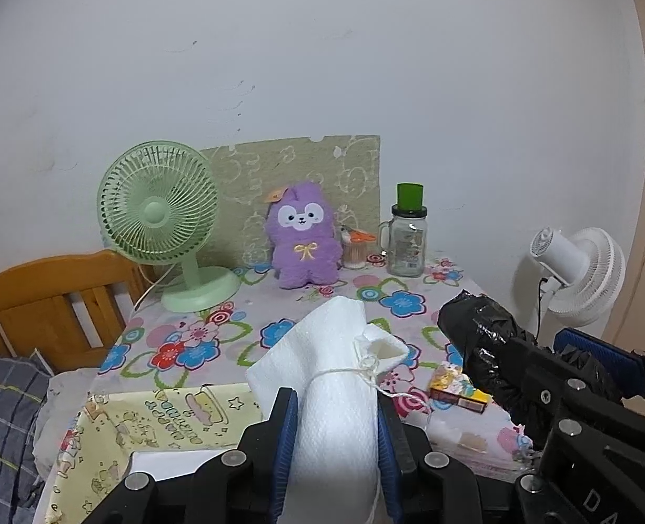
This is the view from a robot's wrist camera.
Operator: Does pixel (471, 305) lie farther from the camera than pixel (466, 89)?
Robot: Nope.
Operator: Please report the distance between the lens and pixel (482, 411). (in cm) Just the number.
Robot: 31.8
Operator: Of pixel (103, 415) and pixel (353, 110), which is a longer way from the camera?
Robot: pixel (353, 110)
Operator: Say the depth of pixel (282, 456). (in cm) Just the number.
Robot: 7.7
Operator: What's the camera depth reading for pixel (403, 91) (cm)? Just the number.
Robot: 65.1
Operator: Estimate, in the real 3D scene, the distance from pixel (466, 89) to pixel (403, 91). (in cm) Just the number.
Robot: 16.8
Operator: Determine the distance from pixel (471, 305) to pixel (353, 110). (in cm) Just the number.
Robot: 62.0
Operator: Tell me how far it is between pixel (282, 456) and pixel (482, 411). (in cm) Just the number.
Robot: 33.5
